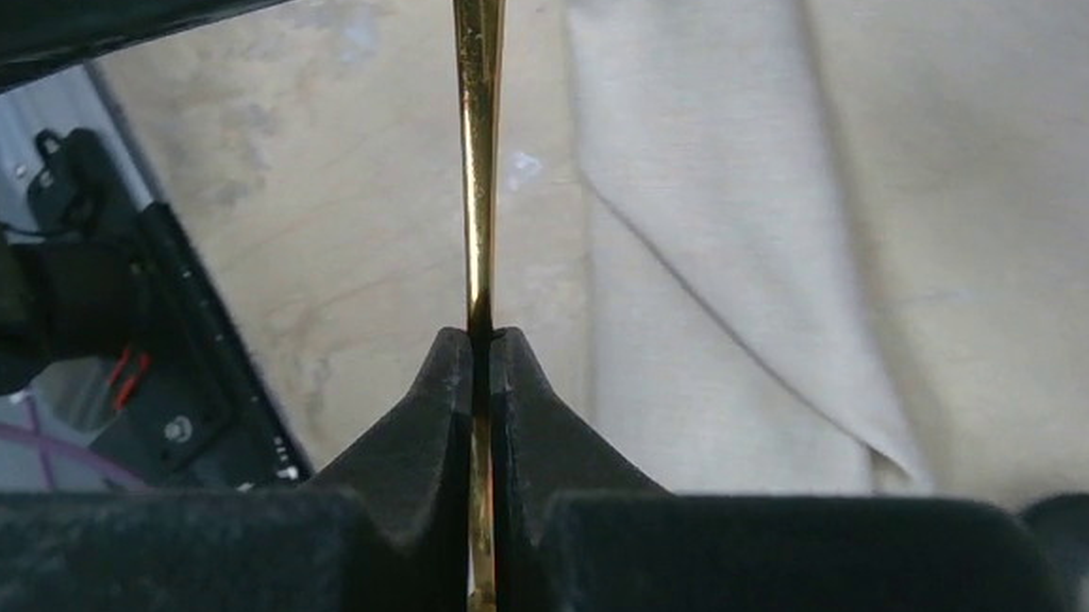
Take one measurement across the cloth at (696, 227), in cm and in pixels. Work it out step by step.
Physical size ≈ 9.2 cm
Opposite edges: (591, 255), (839, 189)
Size in pixels = √((839 - 591)² + (255 - 189)²) = 257 px
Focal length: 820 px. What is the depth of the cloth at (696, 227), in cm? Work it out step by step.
Depth = focal length × physical size / size in pixels = 820 × 9.2 / 257 = 29.4 cm
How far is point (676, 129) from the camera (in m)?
0.290
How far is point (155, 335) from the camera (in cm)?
44.6
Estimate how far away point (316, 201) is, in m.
0.405
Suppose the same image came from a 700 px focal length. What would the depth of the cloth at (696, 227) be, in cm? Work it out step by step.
Depth = focal length × physical size / size in pixels = 700 × 9.2 / 257 = 25.1 cm
